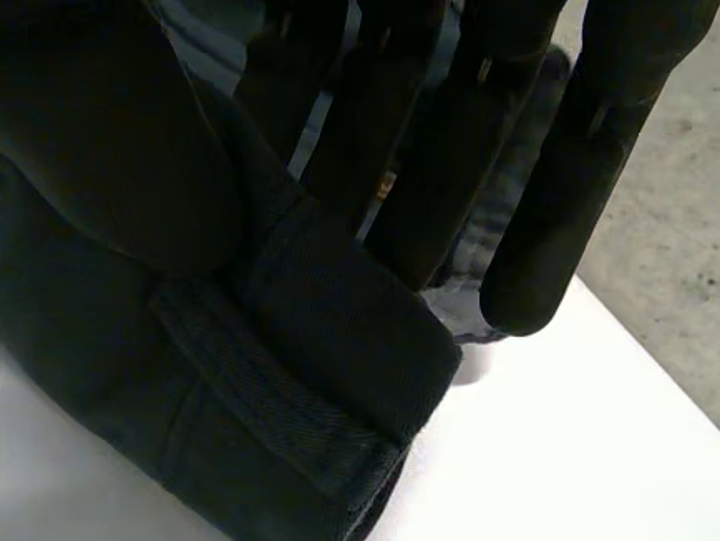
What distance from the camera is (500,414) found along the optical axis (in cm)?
28.6

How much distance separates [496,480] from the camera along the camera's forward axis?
24.3 centimetres

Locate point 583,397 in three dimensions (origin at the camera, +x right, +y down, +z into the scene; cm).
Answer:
(12.6, 7.2, 37.6)

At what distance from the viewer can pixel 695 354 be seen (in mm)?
576

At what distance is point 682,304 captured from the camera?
0.583 metres

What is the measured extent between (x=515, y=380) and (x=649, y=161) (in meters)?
0.363

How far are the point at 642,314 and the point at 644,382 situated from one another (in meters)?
0.116

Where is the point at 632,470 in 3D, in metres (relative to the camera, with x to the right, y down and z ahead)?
(0.142, 0.104, 0.343)

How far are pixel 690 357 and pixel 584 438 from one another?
301mm

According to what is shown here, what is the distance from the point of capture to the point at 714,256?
0.572 m

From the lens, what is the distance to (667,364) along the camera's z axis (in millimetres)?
587

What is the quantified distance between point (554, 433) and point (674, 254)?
0.345 meters

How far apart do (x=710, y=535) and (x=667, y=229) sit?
31.0cm

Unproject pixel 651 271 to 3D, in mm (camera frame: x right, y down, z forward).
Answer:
(258, 2, 599)

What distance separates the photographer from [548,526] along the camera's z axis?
243 mm

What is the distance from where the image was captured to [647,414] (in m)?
0.441

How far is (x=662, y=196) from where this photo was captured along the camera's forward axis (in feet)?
1.955
